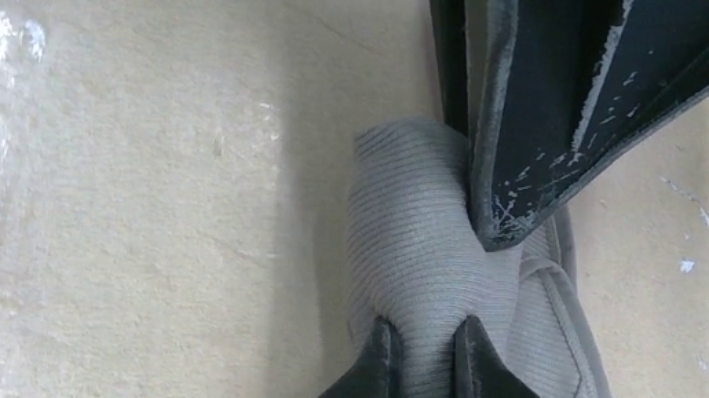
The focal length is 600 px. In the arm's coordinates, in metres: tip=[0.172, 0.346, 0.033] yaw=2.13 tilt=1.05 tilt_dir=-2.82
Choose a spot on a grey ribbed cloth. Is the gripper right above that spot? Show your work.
Grey ribbed cloth: pixel (431, 281)
Where the gripper would land: (392, 329)
Gap right in the image: about -0.007 m (measured parallel to the ground, though from here the point appears right of the landing spot)
Gap up in the image: about 0.010 m
Image right, in the arm's axes = (cos(yaw), sin(yaw)) = (cos(2.13), sin(2.13)) = (-0.531, 0.848)
Image up, in the arm's axes = (-sin(yaw), cos(yaw)) = (-0.848, -0.531)
Move = gap right * image right + gap up * image up = -0.007 * (-0.531, 0.848) + 0.010 * (-0.848, -0.531) = (-0.005, -0.011) m
New position = tip + move = (0.172, 0.346) + (-0.005, -0.011) = (0.167, 0.335) m
Length of the move = sqrt((-0.005)^2 + (-0.011)^2) = 0.012 m
Lined up (within 0.02 m)? 0.012 < 0.02, so yes
